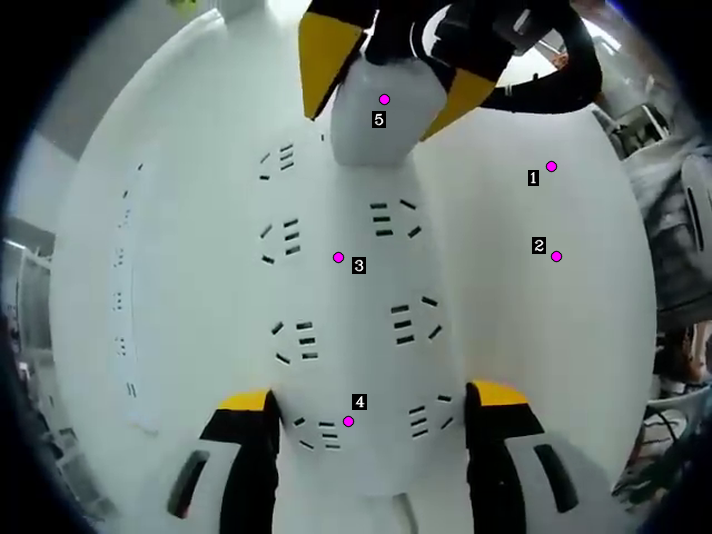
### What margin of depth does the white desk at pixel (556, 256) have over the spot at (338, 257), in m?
approx. 0.037 m

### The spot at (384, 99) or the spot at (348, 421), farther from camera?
the spot at (348, 421)

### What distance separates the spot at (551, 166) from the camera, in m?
approx. 0.138 m

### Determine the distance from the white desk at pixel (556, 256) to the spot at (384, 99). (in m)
approx. 0.154 m

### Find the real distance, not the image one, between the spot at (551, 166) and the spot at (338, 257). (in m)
approx. 0.198 m

